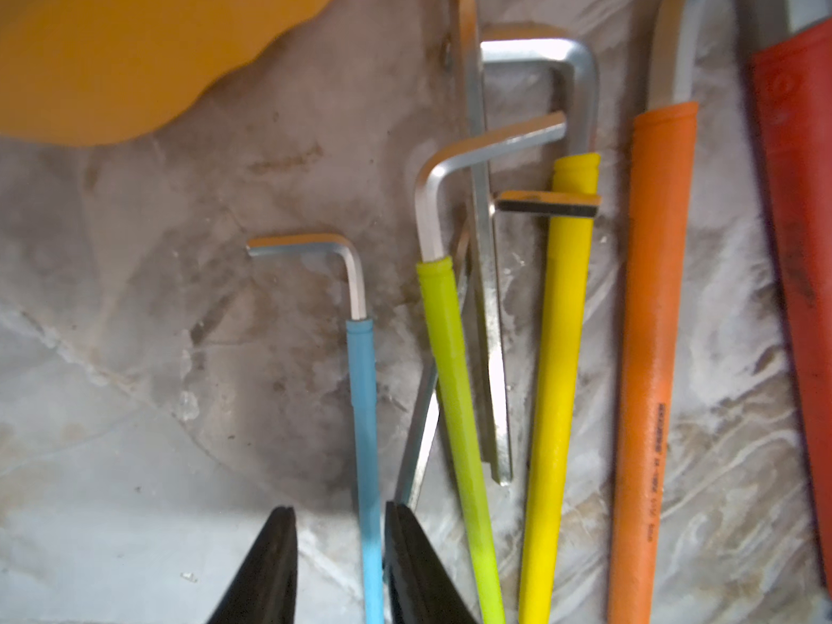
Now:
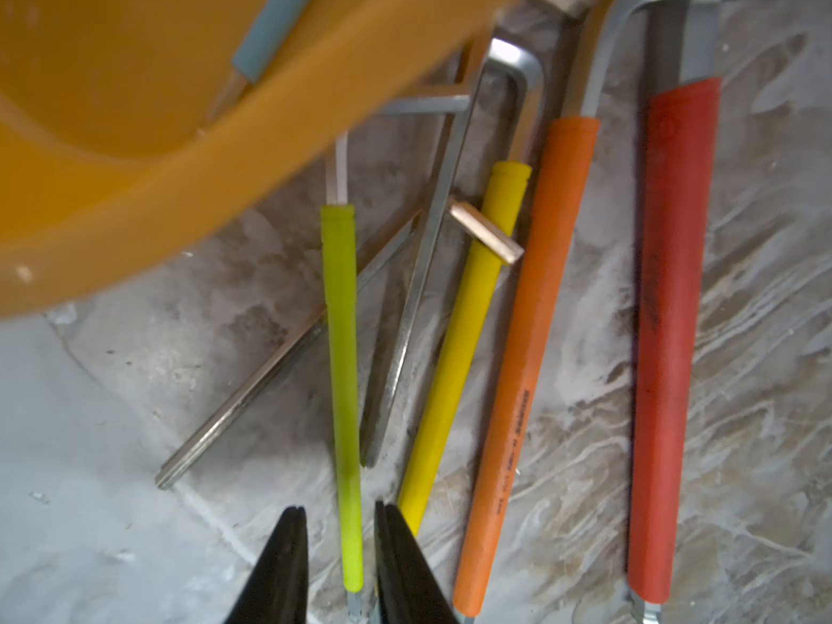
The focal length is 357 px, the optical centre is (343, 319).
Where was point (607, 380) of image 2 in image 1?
[755, 370]
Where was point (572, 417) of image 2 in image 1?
[718, 418]
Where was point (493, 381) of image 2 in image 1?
[615, 396]
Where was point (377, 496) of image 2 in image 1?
[503, 534]
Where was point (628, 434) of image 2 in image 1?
[794, 425]
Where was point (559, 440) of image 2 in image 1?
[705, 446]
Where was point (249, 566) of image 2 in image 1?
[385, 621]
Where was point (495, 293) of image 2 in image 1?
[598, 302]
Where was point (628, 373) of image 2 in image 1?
[781, 358]
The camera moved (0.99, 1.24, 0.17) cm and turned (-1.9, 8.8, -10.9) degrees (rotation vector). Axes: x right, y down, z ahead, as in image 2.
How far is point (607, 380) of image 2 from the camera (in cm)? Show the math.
Same point in image 1: (755, 370)
Lens distortion: small
Corrected for the turn = (755, 370) rotated by (1.9, -8.8, 10.9) degrees = (631, 413)
Disparity in y = 413 - 380 = 33 px
Pixels from centre = 413 - 319 = 94 px
Depth = (focal length * move down - pixels from centre * move ahead) / disparity = (357 * 1.24 - 94 * 0.17) / 33 = (442.68 - 15.98) / 33 = 426.7 / 33 = 12.9 cm
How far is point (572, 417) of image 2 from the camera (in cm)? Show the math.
Same point in image 1: (718, 418)
Lens distortion: small
Corrected for the turn = (718, 418) rotated by (1.9, -8.8, 10.9) degrees = (595, 449)
Disparity in y = 449 - 417 = 32 px
Pixels from centre = 449 - 319 = 130 px
Depth = (focal length * move down - pixels from centre * move ahead) / disparity = (357 * 1.24 - 130 * 0.17) / 32 = (442.68 - 22.1) / 32 = 420.58 / 32 = 13.1 cm
